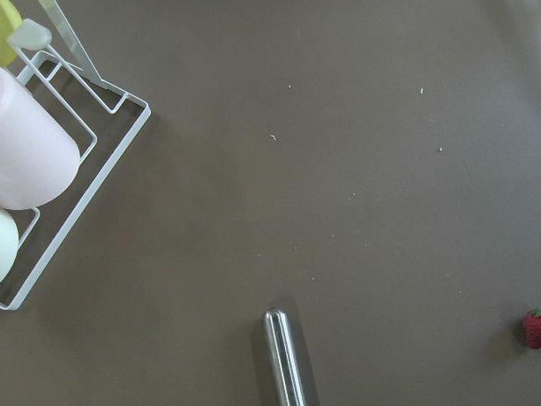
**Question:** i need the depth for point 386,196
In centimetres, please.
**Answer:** Approx. 41.5 centimetres.

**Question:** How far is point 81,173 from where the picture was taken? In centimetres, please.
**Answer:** Approx. 40.0 centimetres.

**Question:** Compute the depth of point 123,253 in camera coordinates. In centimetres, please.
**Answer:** Approx. 38.2 centimetres.

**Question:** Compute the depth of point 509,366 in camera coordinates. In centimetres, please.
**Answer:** Approx. 37.2 centimetres.

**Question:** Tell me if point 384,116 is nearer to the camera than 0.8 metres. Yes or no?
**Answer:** Yes.

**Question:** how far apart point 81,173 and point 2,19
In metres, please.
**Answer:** Approx. 0.141 metres.

